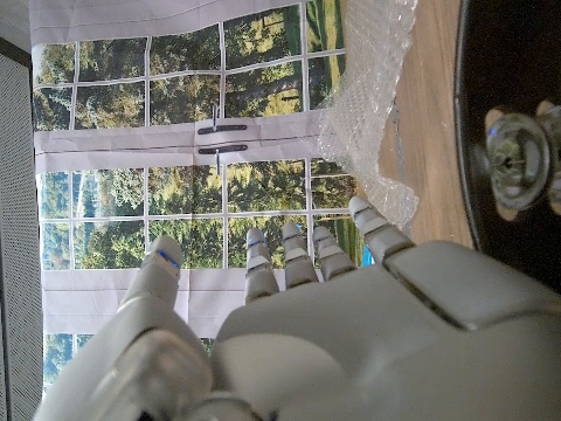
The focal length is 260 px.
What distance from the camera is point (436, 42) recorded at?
0.23 m

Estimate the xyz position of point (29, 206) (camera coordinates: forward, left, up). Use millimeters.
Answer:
(1186, 1286, 20)

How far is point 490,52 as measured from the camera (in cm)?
11.4

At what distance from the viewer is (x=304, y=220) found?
590mm

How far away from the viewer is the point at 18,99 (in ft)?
3.88

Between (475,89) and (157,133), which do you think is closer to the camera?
(475,89)

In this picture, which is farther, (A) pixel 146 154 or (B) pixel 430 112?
(A) pixel 146 154

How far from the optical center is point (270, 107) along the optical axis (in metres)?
0.61

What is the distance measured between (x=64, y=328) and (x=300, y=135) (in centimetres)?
72.0

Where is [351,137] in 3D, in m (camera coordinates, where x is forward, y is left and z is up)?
(0.360, -0.090, 0.088)

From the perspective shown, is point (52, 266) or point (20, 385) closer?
point (52, 266)

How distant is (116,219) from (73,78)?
36.6 cm

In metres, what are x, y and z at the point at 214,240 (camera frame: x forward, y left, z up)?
(0.597, 0.158, -0.065)

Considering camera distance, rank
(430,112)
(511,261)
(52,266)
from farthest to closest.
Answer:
(52,266)
(430,112)
(511,261)

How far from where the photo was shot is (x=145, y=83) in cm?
63.0

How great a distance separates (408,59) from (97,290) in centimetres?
72.7

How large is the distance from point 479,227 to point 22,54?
78.13 inches

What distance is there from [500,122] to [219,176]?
1.791 feet

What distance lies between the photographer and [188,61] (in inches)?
25.08

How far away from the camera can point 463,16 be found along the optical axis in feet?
0.36

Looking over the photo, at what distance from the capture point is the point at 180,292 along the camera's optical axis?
58.6 centimetres

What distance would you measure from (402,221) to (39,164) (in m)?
0.81

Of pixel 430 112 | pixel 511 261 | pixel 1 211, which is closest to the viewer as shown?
pixel 511 261
